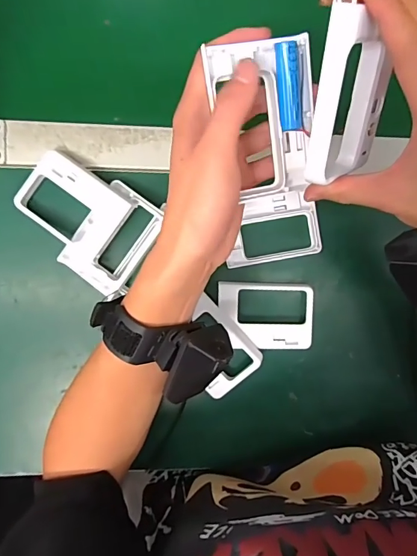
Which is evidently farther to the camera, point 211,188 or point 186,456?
point 186,456

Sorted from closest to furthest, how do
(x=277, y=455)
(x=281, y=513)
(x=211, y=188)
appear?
(x=211, y=188) < (x=281, y=513) < (x=277, y=455)

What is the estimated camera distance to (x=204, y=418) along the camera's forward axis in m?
0.420

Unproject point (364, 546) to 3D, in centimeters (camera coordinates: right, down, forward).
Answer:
(9.3, 15.9, 23.0)

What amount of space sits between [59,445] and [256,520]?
16.6 centimetres

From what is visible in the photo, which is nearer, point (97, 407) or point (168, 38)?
point (97, 407)

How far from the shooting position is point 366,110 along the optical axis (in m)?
0.251

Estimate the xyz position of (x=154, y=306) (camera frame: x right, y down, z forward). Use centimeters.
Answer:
(-3.4, 1.9, 27.6)

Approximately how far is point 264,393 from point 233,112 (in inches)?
11.33

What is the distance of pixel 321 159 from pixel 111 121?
24.3 cm

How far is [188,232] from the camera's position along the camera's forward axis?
246 millimetres

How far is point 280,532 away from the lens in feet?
0.821

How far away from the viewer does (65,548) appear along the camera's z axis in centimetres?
28.7

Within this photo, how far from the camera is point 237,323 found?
0.397 meters

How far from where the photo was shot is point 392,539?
0.762 feet

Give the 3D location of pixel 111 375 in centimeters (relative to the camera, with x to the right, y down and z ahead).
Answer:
(-7.0, 7.2, 31.0)

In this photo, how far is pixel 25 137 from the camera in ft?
1.331

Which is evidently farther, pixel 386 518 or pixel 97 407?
pixel 97 407

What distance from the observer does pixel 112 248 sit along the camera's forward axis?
40.7cm

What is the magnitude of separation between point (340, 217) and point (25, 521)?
363 mm

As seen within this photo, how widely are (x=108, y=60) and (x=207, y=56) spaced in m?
0.205

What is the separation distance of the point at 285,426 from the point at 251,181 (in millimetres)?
257

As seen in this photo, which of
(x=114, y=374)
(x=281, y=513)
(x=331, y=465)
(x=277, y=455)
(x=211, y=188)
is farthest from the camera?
(x=277, y=455)
